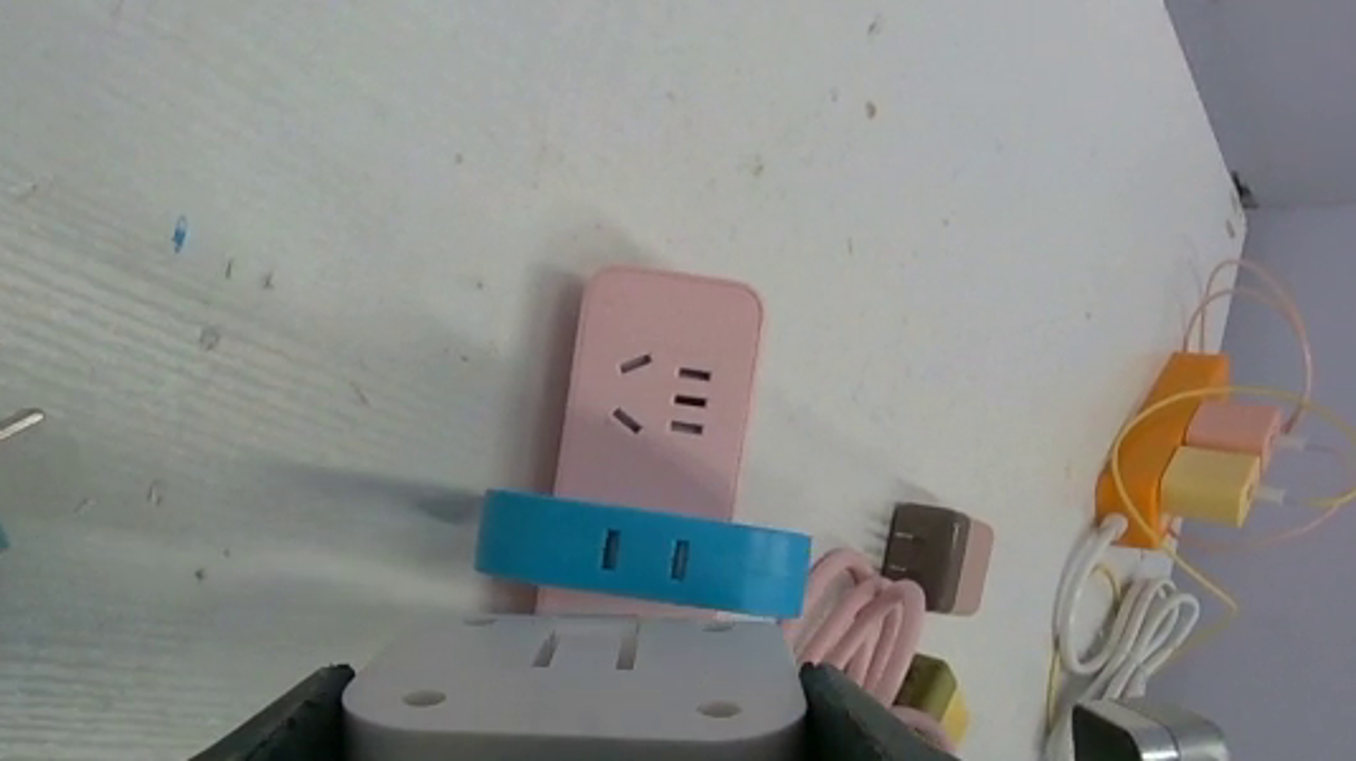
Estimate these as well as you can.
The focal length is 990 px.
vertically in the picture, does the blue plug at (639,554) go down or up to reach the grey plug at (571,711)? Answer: down
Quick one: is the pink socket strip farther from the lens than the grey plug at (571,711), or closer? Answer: farther
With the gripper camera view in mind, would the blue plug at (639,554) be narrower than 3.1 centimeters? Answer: yes
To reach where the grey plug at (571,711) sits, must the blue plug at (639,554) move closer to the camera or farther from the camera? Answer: closer
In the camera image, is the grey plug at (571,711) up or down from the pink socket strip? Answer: down
